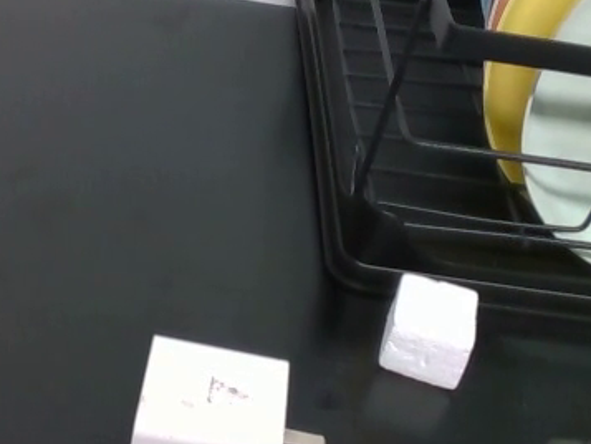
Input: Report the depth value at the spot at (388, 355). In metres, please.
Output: Roughly 0.43 m.
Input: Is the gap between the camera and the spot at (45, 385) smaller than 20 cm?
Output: Nope.
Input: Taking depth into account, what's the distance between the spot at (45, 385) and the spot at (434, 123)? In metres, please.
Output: Roughly 0.30 m.
